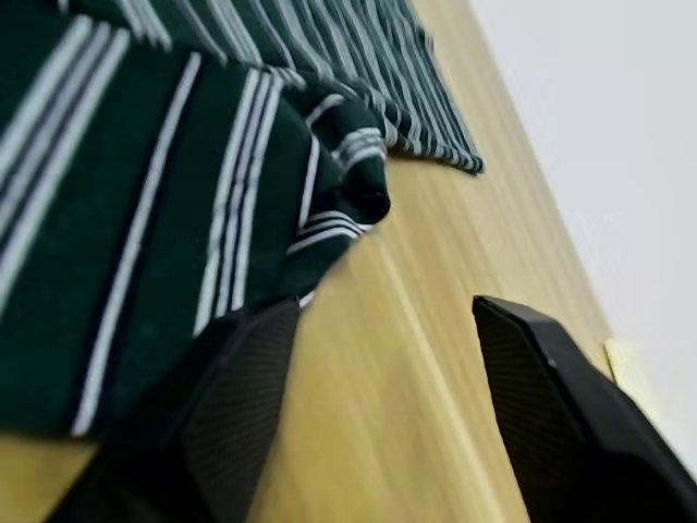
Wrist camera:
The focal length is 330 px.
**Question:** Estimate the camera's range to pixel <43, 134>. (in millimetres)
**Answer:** 84 mm

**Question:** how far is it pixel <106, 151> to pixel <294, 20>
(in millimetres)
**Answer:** 138 mm

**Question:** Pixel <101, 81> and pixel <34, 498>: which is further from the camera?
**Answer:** pixel <101, 81>

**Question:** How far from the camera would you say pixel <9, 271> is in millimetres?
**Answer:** 74 mm

